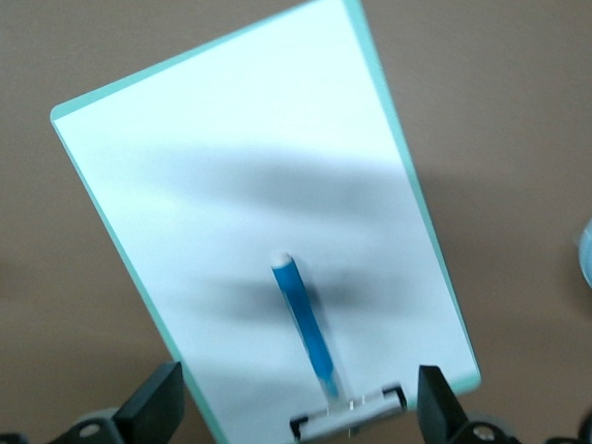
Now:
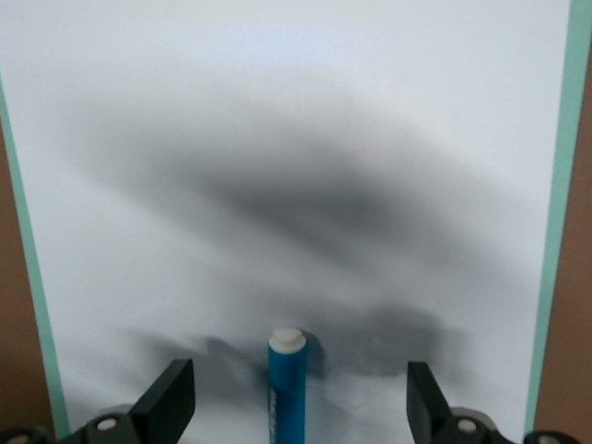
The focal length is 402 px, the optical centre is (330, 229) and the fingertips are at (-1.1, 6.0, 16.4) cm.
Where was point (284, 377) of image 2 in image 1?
[287, 283]
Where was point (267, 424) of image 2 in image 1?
[292, 320]
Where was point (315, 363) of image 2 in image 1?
[304, 272]
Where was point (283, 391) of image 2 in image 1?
[289, 292]
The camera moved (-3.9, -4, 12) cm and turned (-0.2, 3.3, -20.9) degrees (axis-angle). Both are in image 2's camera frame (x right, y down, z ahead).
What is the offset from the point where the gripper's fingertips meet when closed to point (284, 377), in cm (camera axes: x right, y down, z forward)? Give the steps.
Same point in image 1: (287, 283)
Lens distortion: small
Without the rotation = (287, 283) rotated by (0.2, -3.3, 20.9) degrees = (248, 259)
Parallax in y = 259 - 377 = -118 px
Pixels from centre = 259 - 229 = 30 px
Depth = (focal length * move down - pixels from centre * move ahead) / parallax = (402 * (-4) - 30 * 12) / (-118) = (-1608 - 360) / (-118) = -1968 / (-118) = 16.7 cm
Right of the camera = (x - centre x) * depth / focal length = (284 - 330) * 16.7 / 402 = -1.9 cm
Down from the camera = (y - centre y) * depth / focal length = (377 - 229) * 16.7 / 402 = 6.1 cm
From the fingertips = (right, down, depth) - fingertips = (-1.9, 6.1, 16.7) - (-1.1, 6.0, 16.4) = (-0.8, 0.1, 0.3) cm
Between the fingers? yes
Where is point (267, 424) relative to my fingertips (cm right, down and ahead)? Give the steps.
Same point in image 1: (292, 320)
Lens distortion: small
Without the rotation = (292, 320) rotated by (0.2, -3.3, 20.9) degrees = (239, 295)
Parallax in y = 295 - 424 = -129 px
Pixels from centre = 295 - 229 = 66 px
Depth = (focal length * move down - pixels from centre * move ahead) / parallax = (402 * (-4) - 66 * 12) / (-129) = (-1608 - 792) / (-129) = -2400 / (-129) = 18.6 cm
Right of the camera = (x - centre x) * depth / focal length = (267 - 330) * 18.6 / 402 = -2.9 cm
Down from the camera = (y - centre y) * depth / focal length = (424 - 229) * 18.6 / 402 = 9.0 cm
From the fingertips = (right, down, depth) - fingertips = (-2.9, 9.0, 18.6) - (-1.1, 6.0, 16.4) = (-1.8, 3.0, 2.2) cm
Between the fingers? no
